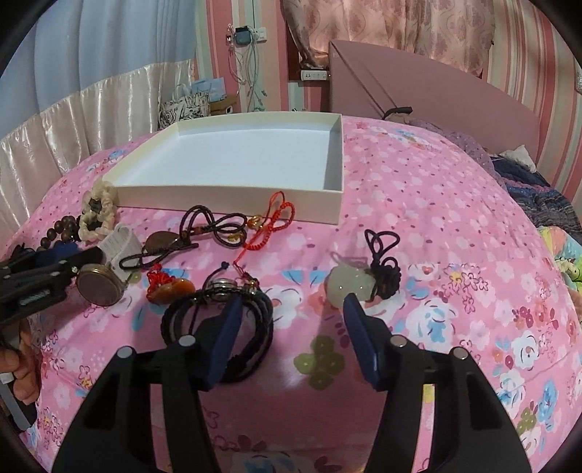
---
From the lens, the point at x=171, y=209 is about 21.2cm away.
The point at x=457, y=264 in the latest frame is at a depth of 15.2cm.
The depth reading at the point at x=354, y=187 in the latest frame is 23.1cm.
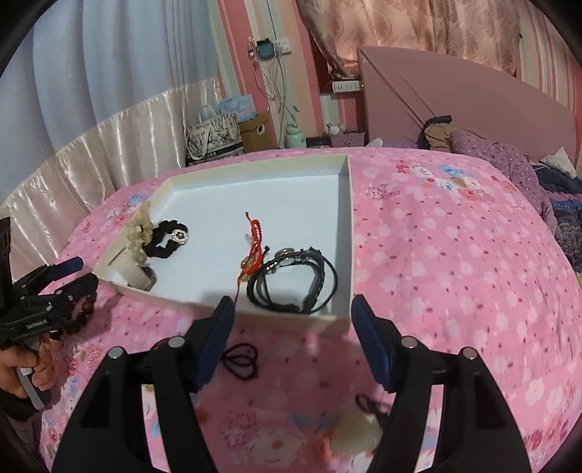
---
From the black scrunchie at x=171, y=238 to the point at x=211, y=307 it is 14.7cm.
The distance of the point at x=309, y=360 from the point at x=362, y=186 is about 22.5cm.
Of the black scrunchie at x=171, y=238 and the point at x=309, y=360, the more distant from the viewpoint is the black scrunchie at x=171, y=238.
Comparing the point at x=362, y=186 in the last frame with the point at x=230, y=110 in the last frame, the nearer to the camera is the point at x=362, y=186 in the last frame.
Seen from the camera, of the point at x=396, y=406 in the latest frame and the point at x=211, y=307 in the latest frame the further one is the point at x=211, y=307 in the latest frame.
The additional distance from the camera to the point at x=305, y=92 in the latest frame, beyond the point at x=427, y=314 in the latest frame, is 88.4cm.
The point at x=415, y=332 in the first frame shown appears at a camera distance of 11.9cm.
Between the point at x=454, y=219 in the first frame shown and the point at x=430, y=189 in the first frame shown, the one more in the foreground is the point at x=454, y=219 in the first frame shown.
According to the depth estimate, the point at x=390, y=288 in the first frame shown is 13.5cm from the camera.
